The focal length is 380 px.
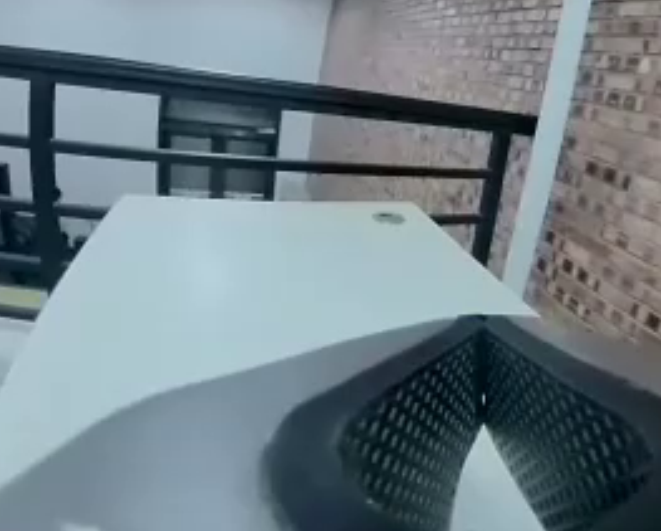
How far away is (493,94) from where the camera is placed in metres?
1.50

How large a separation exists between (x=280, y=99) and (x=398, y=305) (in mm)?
741

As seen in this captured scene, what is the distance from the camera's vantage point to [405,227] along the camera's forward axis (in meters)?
0.74

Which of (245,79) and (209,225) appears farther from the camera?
(245,79)

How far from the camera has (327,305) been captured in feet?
1.69

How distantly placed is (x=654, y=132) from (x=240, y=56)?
6.06 meters

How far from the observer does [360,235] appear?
27.69 inches

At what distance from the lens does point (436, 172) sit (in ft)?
3.98

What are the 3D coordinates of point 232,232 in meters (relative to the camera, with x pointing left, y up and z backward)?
(0.163, 0.050, -0.674)

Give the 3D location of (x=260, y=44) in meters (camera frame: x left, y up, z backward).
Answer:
(1.307, 3.287, -5.502)

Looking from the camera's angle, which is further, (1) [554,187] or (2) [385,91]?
(2) [385,91]

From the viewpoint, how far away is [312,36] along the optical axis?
18.328 feet

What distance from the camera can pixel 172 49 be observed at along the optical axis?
5.29 meters

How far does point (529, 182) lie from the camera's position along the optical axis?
108.4 cm

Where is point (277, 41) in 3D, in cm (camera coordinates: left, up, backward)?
(104.6, 338.3, -553.5)

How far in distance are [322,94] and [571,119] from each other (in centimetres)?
85.1

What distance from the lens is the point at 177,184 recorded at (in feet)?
22.57

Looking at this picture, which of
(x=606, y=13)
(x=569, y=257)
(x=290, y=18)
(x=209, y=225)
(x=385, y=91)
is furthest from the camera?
(x=290, y=18)

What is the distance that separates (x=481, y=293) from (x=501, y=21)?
151.7cm

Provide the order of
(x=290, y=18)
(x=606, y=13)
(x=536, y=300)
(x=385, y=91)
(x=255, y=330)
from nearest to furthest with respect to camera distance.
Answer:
1. (x=255, y=330)
2. (x=606, y=13)
3. (x=536, y=300)
4. (x=385, y=91)
5. (x=290, y=18)

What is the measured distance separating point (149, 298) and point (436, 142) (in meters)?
1.94

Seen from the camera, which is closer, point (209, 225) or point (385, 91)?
point (209, 225)

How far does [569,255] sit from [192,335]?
47.09 inches
